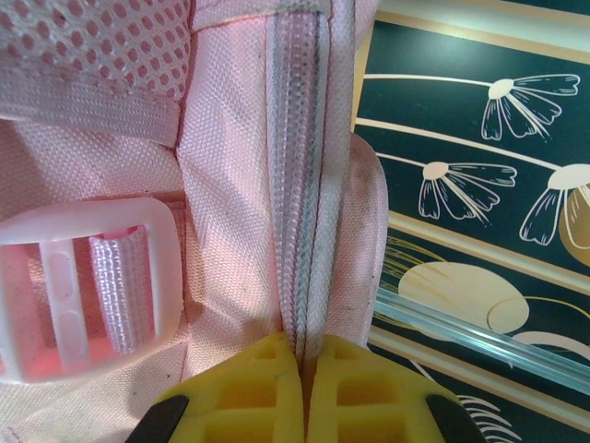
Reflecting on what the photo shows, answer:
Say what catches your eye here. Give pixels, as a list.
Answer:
- pale pink strap buckle (83,286)

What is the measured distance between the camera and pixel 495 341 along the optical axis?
2.571ft

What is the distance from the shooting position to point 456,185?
558 mm

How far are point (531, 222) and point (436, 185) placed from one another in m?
0.15

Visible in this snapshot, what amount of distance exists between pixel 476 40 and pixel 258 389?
1.512 feet

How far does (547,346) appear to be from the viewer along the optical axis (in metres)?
0.75

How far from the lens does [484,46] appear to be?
407 mm

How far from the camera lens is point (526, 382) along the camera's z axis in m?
0.77

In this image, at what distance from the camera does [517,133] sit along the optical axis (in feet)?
1.52

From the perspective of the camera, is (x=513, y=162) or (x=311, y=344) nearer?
(x=311, y=344)

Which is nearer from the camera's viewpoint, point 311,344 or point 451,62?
point 311,344

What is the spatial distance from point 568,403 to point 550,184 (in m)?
0.54

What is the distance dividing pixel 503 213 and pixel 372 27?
1.117ft

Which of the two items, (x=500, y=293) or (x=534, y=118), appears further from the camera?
(x=500, y=293)

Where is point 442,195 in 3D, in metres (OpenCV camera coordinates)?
(0.239, -0.045, 0.581)

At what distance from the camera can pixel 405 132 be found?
52.7 cm

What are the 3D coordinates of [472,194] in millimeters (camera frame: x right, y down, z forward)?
(275, -45, 557)

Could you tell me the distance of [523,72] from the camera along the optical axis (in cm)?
41.0
